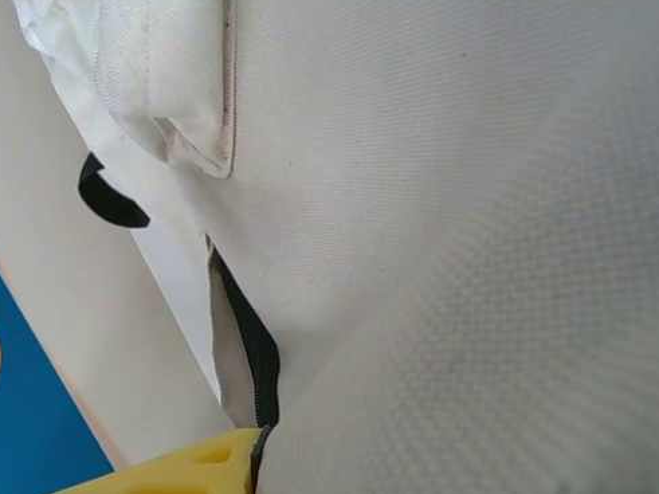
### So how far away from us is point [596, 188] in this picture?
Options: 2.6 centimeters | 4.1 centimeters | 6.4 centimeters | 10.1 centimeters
6.4 centimeters

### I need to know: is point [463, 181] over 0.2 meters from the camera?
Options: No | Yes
No

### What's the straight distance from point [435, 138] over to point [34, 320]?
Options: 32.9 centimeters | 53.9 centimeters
53.9 centimeters

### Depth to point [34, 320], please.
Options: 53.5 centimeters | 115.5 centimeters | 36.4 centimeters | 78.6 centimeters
53.5 centimeters

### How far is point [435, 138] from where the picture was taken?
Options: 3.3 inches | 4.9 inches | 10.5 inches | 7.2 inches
4.9 inches

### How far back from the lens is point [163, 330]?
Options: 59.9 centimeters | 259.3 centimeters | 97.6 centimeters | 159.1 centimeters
59.9 centimeters

